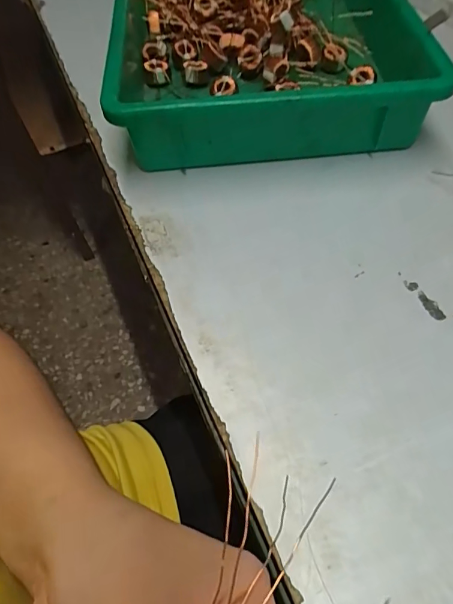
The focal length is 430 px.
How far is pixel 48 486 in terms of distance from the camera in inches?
7.32

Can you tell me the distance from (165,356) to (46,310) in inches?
14.53

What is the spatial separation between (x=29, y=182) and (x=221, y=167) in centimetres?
122.8

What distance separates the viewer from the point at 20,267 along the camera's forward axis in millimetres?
1251

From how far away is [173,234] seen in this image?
311 mm

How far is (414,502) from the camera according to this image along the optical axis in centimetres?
20.1

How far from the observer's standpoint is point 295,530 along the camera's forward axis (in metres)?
0.200

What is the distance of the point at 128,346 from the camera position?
108.5cm

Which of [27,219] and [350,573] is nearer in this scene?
[350,573]

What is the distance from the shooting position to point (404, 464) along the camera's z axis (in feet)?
0.695

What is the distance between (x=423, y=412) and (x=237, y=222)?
17.9 cm

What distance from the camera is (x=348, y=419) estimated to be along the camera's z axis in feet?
0.739

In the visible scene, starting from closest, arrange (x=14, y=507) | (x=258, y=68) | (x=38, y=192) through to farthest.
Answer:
(x=14, y=507) < (x=258, y=68) < (x=38, y=192)

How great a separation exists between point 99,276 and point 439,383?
111.4 cm

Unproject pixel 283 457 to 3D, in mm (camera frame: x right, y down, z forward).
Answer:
(29, 80, 217)

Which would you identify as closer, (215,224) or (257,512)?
(257,512)

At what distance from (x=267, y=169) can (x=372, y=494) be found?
9.61 inches

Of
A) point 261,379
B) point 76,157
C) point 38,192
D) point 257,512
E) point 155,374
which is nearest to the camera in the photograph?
point 257,512

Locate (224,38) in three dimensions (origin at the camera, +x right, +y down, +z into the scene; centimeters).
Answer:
(-0.1, -24.3, 40.3)

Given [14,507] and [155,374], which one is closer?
[14,507]

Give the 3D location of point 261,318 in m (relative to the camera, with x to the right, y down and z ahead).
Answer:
(0.023, 0.011, 0.268)

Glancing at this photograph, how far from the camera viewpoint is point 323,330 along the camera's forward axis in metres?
0.258

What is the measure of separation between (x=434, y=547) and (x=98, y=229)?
1353mm
